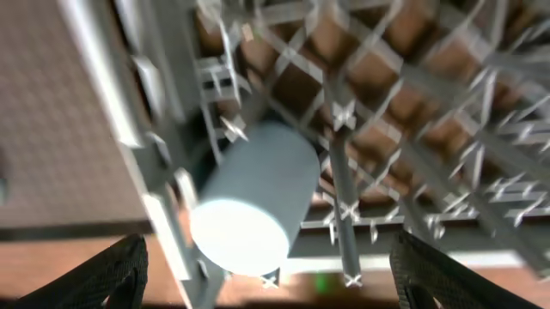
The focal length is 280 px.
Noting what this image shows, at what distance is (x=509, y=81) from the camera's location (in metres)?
0.188

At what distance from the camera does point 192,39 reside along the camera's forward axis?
20.0 cm

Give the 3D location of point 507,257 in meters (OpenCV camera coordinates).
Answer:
(0.187, 0.083, 0.219)

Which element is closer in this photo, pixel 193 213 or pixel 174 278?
pixel 193 213

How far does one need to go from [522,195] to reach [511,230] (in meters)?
0.053

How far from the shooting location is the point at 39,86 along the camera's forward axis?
24.2cm

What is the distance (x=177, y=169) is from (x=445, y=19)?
0.193 meters

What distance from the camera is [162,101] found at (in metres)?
0.168

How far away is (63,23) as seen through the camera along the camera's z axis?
0.714ft

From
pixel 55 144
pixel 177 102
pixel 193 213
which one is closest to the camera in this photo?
pixel 193 213

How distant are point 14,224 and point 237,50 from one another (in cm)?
33.2

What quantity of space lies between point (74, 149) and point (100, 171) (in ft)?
0.102

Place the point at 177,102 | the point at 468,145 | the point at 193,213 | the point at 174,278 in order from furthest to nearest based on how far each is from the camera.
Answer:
the point at 174,278
the point at 468,145
the point at 177,102
the point at 193,213

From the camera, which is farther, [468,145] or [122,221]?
[122,221]

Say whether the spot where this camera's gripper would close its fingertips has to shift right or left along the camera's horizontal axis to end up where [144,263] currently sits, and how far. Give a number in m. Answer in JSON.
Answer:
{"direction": "left", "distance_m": 0.044}

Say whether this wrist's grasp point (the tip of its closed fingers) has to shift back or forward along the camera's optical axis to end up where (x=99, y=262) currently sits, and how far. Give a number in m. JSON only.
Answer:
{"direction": "back", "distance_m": 0.020}

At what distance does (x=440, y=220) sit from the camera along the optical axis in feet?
0.779

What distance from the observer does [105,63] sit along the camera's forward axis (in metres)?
0.123

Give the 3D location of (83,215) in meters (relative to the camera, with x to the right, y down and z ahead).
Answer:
(-0.205, 0.068, 0.300)

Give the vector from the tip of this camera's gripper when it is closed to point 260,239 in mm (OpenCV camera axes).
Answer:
(-6, 10, 50)

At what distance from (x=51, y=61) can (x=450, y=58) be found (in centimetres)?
31.1

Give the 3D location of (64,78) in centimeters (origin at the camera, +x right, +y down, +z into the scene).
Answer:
(-17.9, -6.4, 23.7)

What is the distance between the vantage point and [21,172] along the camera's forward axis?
0.934 feet

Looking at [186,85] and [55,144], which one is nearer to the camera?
[186,85]

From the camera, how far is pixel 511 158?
0.171 meters

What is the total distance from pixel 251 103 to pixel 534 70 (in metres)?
0.173

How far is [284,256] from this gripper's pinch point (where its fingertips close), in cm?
5.5
